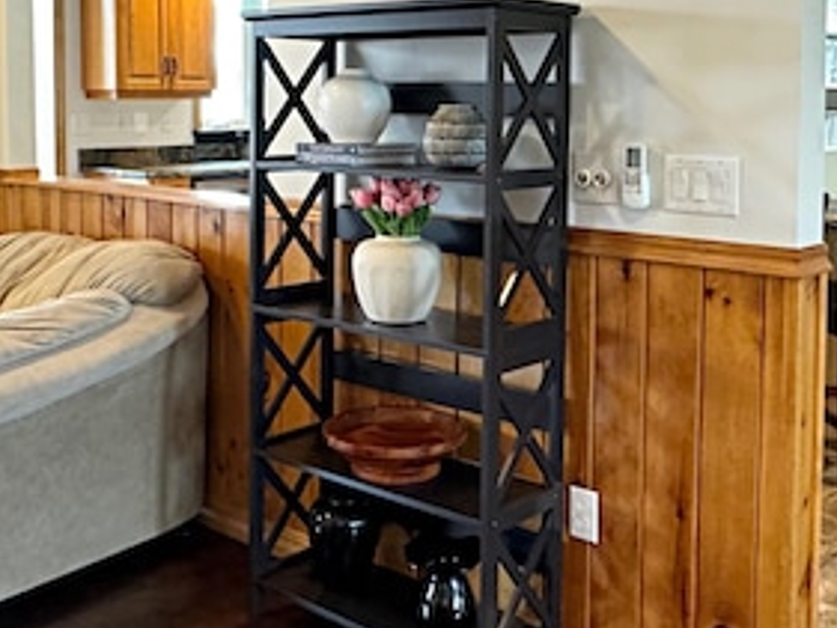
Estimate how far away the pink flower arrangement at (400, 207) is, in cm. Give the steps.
Edges: (349, 197), (439, 200)
Physical span ≈ 20.6 cm
Span in pixels = √((439 - 349)² + (200 - 197)²) = 90 px
Focal length ≈ 1120 px
Distance = focal length × physical span / span in pixels = 1120 × 20.6 / 90 = 256.4 cm
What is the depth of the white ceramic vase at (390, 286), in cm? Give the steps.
Edges: (352, 280), (441, 280)
Physical span ≈ 20.1 cm
Span in pixels = 441 - 352 = 89 px
Distance = focal length × physical span / span in pixels = 1120 × 20.1 / 89 = 252.9 cm
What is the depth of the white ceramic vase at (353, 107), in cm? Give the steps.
Edges: (314, 107), (391, 107)
Physical span ≈ 18.5 cm
Span in pixels = 391 - 314 = 77 px
Distance = focal length × physical span / span in pixels = 1120 × 18.5 / 77 = 269.1 cm
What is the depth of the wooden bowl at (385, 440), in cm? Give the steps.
Edges: (323, 434), (464, 434)
Physical span ≈ 32.5 cm
Span in pixels = 464 - 323 = 141 px
Distance = focal length × physical span / span in pixels = 1120 × 32.5 / 141 = 258.2 cm
